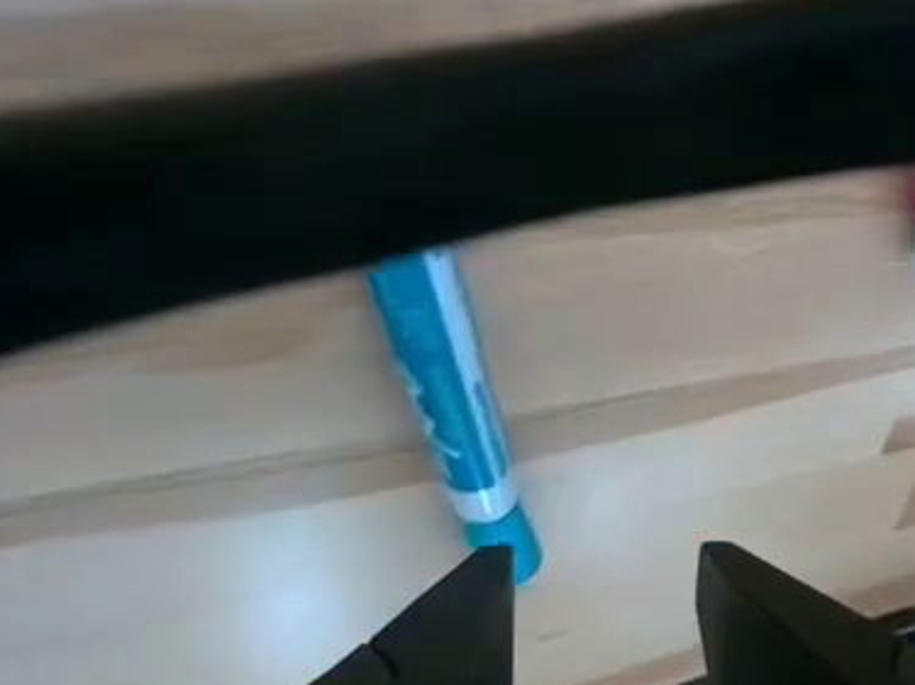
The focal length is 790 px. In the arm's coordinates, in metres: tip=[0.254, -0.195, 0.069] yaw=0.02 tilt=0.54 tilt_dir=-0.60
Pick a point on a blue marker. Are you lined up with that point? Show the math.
Blue marker: at (452, 418)
Spot straight below the gripper: (447, 359)
Error right in the picture ≈ 0.001 m
Error up in the picture ≈ -0.015 m
Picture right, in the arm's axes = (cos(yaw), sin(yaw)) = (cos(0.02), sin(0.02)) = (1.000, 0.020)
Picture up, in the arm's axes = (-sin(yaw), cos(yaw)) = (-0.020, 1.000)
Move = error right * picture right + error up * picture up = 0.001 * (1.000, 0.020) + (-0.015) * (-0.020, 1.000) = (0.001, -0.015) m
New position = tip + move = (0.254, -0.195) + (0.001, -0.015) = (0.255, -0.210) m
Length of the move = sqrt(0.001^2 + (-0.015)^2) = 0.015 m
Lined up (within 0.02 m)? 0.015 < 0.02, so yes
